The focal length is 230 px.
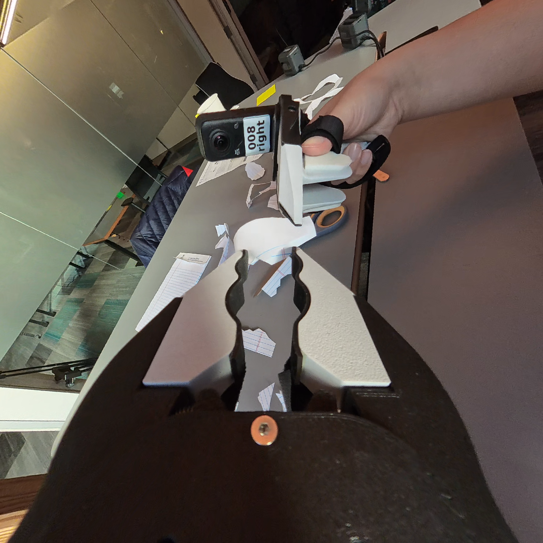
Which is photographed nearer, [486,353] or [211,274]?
[211,274]

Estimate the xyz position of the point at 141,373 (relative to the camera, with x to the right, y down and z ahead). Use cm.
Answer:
(-3.8, 2.9, 6.6)

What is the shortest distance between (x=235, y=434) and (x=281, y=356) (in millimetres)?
253

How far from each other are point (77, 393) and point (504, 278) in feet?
7.528

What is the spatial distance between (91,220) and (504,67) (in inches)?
89.98

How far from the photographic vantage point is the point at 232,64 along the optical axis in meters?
3.356

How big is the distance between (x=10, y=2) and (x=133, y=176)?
120.7 centimetres

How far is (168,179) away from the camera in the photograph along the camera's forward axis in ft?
3.490

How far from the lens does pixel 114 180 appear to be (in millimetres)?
1943

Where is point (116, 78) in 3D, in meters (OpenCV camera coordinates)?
(-1.352, -1.688, 1.992)

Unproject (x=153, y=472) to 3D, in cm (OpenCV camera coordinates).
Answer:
(-2.3, 3.9, 4.4)

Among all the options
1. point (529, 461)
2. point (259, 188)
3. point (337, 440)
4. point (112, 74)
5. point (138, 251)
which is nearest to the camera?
point (337, 440)

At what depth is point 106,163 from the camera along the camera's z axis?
74.85 inches

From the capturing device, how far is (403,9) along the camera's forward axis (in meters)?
0.565

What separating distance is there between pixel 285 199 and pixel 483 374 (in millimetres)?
214

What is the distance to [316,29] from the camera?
248.1 centimetres

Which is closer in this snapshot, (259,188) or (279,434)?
(279,434)

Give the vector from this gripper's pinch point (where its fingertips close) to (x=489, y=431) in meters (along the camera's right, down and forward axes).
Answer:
(0.164, 0.135, 0.018)

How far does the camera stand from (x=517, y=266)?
20.9cm

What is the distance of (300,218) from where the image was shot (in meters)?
0.156

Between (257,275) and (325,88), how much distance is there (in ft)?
1.781

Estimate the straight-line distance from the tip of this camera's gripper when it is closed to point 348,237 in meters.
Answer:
0.208

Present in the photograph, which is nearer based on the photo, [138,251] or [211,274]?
[211,274]

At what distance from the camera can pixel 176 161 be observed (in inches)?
142.31

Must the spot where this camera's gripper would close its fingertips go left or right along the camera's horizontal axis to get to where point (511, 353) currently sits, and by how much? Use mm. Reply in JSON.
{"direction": "right", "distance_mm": 195}

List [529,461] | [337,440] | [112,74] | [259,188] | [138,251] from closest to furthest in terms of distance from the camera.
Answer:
[337,440], [529,461], [259,188], [138,251], [112,74]

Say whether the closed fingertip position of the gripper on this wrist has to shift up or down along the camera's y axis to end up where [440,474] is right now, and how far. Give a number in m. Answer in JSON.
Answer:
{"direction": "down", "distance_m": 0.056}
